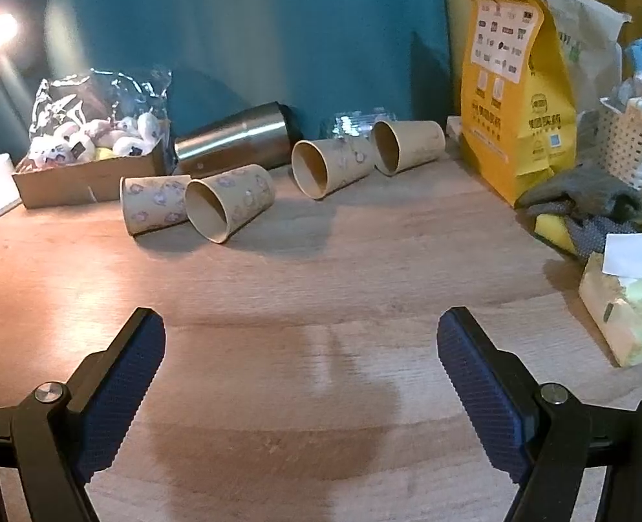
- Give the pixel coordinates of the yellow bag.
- [514, 89]
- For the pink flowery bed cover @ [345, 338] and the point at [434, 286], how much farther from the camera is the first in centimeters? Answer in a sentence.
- This image doesn't seem to have a pink flowery bed cover in it.
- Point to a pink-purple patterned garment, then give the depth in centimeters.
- I can't find the pink-purple patterned garment in this picture.
